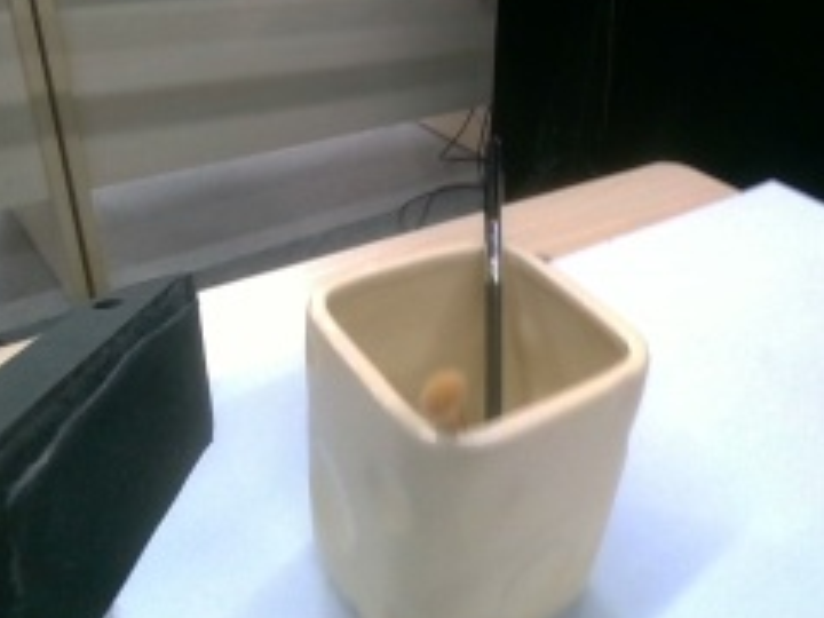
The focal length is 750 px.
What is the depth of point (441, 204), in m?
1.99
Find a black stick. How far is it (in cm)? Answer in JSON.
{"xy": [492, 266], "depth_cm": 25.3}
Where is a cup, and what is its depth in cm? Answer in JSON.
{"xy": [472, 509], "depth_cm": 18.6}
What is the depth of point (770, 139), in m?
1.26
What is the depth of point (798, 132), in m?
1.21
